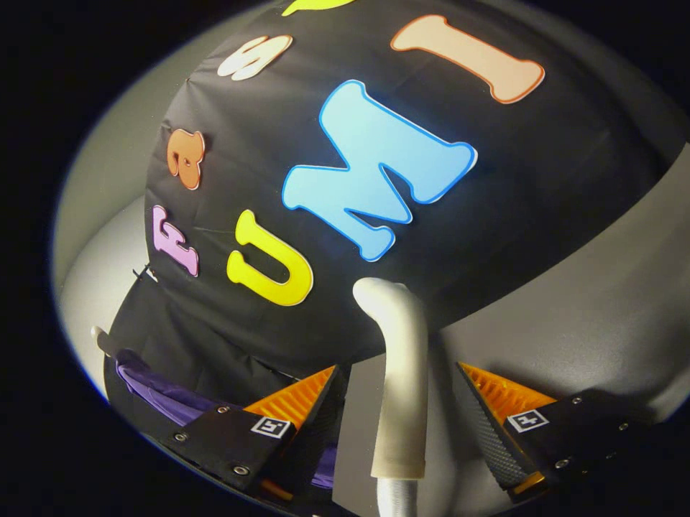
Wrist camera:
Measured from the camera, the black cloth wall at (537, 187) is 12.1 in away.
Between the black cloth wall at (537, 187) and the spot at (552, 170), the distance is 2.0 in.
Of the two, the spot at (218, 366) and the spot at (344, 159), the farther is the spot at (218, 366).
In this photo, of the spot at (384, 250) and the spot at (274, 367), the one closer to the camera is the spot at (384, 250).
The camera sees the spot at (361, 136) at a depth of 15.0 in.
